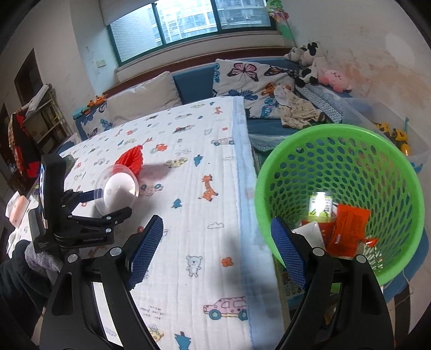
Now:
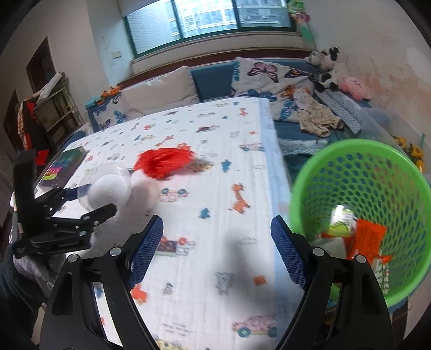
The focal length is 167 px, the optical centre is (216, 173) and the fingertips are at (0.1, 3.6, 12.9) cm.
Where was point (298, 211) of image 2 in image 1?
[264, 196]
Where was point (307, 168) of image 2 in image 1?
[274, 154]
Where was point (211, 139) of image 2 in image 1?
[186, 138]
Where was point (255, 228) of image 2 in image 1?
[222, 213]
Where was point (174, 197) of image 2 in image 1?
[151, 192]
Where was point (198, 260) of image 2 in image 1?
[170, 246]
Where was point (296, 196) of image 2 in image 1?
[260, 182]
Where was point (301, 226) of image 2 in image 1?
[265, 210]
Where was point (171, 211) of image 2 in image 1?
[148, 204]
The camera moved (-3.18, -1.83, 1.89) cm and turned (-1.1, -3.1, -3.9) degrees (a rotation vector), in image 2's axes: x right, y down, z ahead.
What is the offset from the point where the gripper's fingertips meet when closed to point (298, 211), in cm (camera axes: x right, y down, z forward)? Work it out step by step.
Same point in image 1: (264, 196)
Lens distortion: too large to triangulate
Estimated depth ≈ 18.2 cm
Right of the camera ≈ 10.0 cm
Down from the camera ≈ 4.6 cm
Offset = (right, down, depth) - fingertips = (10.0, 4.6, 18.2) - (0.1, 3.6, 12.9) = (9.9, 1.0, 5.3) cm
Between the fingers? no
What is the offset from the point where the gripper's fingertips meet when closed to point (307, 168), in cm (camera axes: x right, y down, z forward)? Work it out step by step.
Same point in image 1: (274, 154)
Lens distortion: too large to triangulate
Estimated depth ≈ 21.9 cm
Right of the camera ≈ 13.4 cm
Down from the camera ≈ -0.8 cm
Offset = (right, down, depth) - fingertips = (13.4, -0.8, 21.9) - (0.1, 3.6, 12.9) = (13.3, -4.4, 9.0) cm
Between the fingers? no
